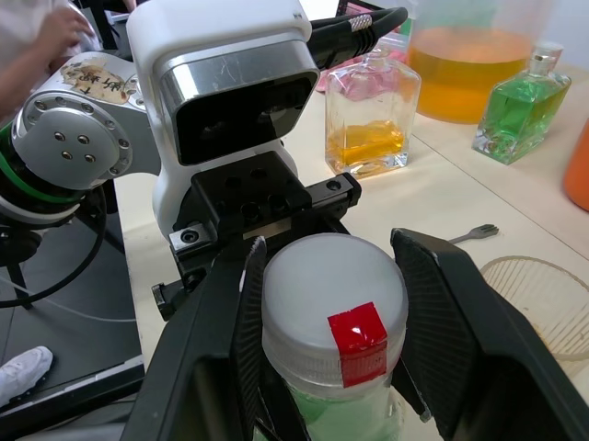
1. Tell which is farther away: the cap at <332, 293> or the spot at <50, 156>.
the spot at <50, 156>
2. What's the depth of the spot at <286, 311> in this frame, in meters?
0.086 m
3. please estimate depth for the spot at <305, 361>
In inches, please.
3.2 in
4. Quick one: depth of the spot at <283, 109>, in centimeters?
11.3 cm
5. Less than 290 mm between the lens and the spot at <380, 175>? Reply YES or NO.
NO
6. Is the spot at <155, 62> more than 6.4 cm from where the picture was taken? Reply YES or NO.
YES
